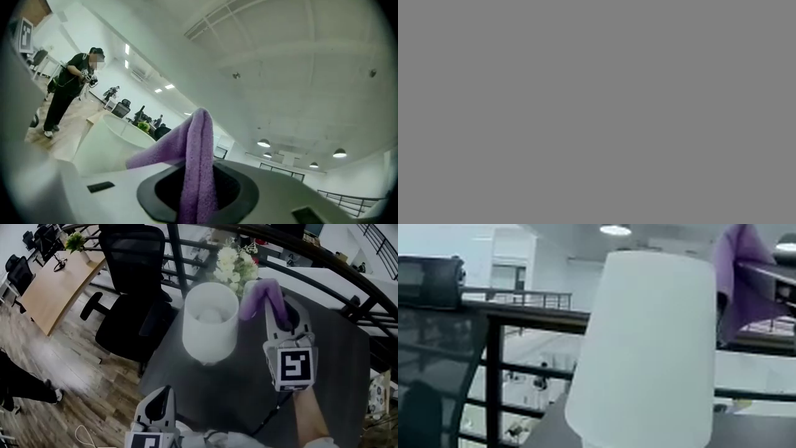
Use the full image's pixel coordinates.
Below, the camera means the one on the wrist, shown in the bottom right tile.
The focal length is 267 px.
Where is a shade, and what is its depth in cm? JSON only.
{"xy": [644, 353], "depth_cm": 21.9}
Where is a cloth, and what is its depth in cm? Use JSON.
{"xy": [745, 242], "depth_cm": 30.3}
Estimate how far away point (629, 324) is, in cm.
22.5
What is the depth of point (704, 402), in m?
0.23
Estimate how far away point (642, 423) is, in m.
0.21
